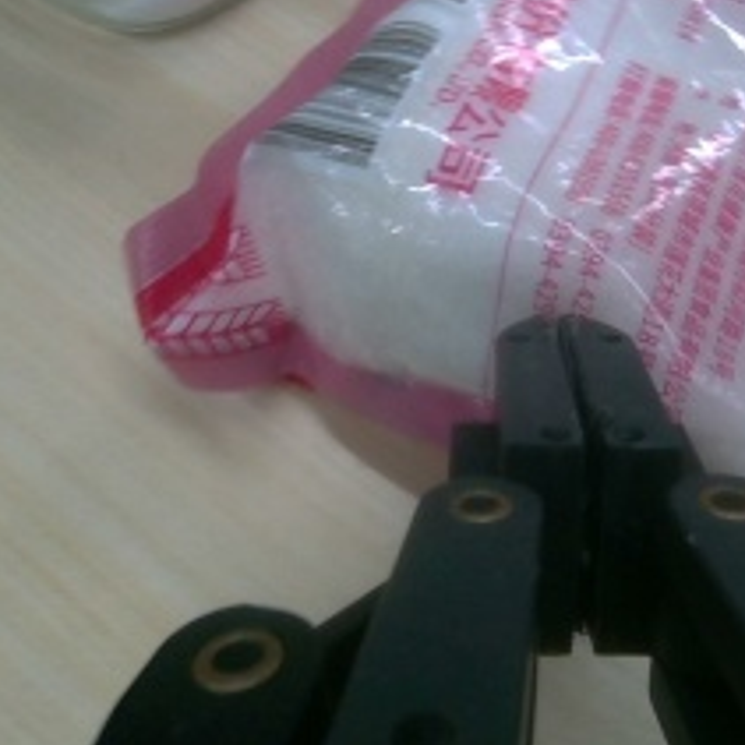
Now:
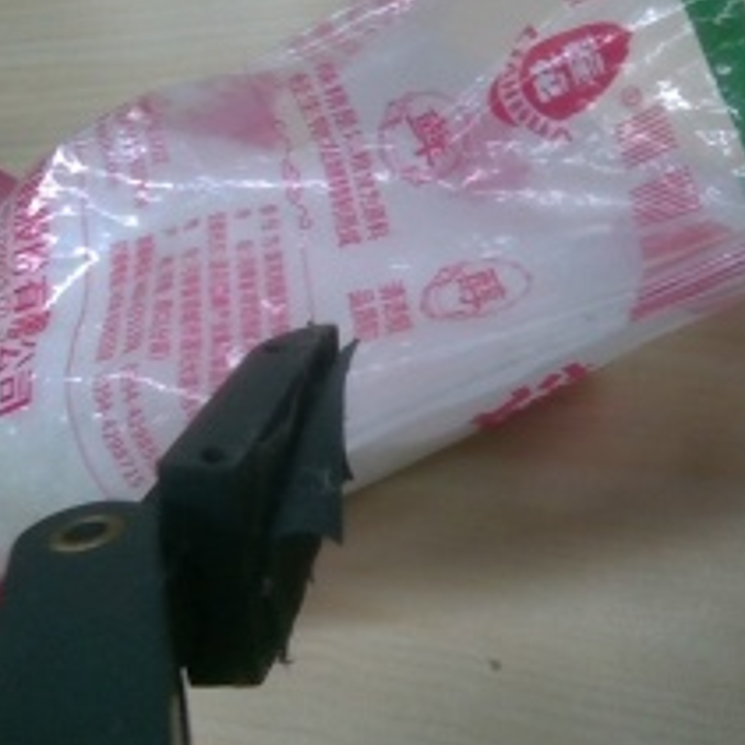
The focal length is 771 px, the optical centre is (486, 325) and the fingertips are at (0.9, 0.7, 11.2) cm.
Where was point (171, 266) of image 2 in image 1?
[688, 139]
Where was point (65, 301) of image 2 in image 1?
[550, 95]
